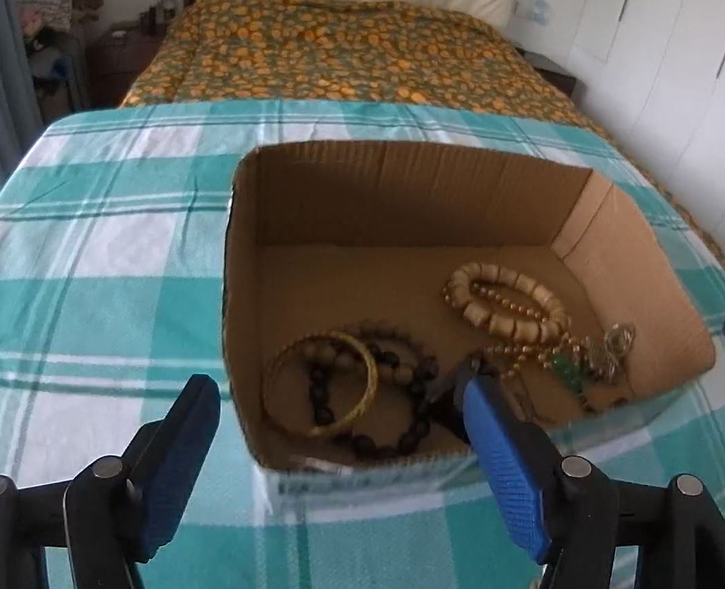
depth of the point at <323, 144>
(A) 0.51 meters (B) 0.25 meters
B
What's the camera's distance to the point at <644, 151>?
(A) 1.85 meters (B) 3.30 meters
A
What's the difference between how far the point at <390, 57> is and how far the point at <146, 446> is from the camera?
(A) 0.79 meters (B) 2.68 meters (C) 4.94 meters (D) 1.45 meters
D
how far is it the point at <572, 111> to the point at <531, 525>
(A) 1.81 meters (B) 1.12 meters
A
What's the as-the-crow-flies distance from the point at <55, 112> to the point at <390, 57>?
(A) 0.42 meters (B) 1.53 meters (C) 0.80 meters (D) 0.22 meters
B
